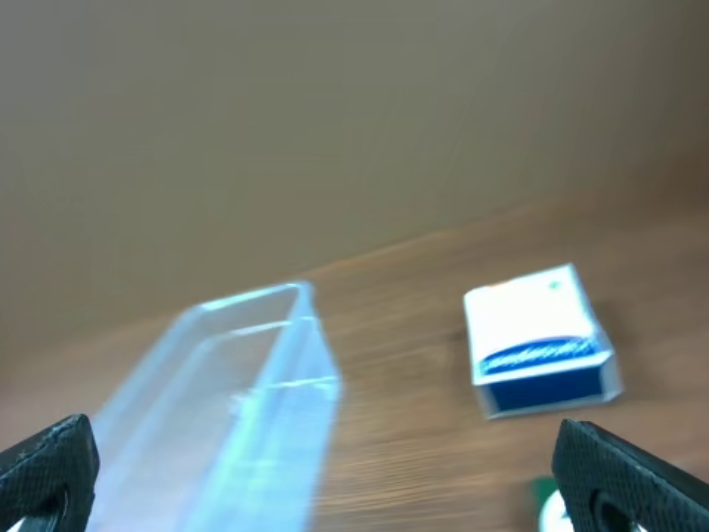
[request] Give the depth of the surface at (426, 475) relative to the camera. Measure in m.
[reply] Somewhere near 0.308 meters.
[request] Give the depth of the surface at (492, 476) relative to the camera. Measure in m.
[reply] Somewhere near 0.291 meters.
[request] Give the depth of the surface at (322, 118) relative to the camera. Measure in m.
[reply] Somewhere near 0.561 meters.
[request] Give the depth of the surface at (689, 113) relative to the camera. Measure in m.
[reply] Somewhere near 0.531 meters.
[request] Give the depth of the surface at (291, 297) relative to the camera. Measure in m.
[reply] Somewhere near 0.397 meters.
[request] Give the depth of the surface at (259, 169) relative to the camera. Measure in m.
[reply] Somewhere near 0.596 meters.
